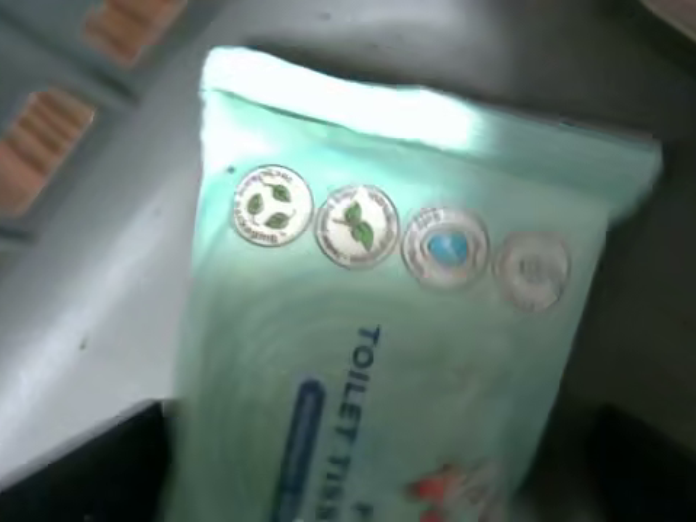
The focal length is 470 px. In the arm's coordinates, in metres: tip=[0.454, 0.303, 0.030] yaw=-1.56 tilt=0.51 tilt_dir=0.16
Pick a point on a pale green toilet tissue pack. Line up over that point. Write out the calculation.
Pale green toilet tissue pack: pixel (410, 208)
Going straight down, the gripper lands at: (373, 427)
Offset right in the image: about 0.007 m
Offset up in the image: about 0.043 m
Image right, in the arm's axes = (cos(yaw), sin(yaw)) = (cos(-1.56), sin(-1.56)) = (0.011, -1.000)
Image up, in the arm's axes = (-sin(yaw), cos(yaw)) = (1.000, 0.011)
Move = offset right * image right + offset up * image up = 0.007 * (0.011, -1.000) + 0.043 * (1.000, 0.011) = (0.043, -0.007) m
Target = tip + move = (0.454, 0.303) + (0.043, -0.007) = (0.497, 0.296) m
Length of the move = sqrt(0.043^2 + (-0.007)^2) = 0.044 m
Lined up before the move (within 0.02 m)? 0.044 >= 0.02, so no
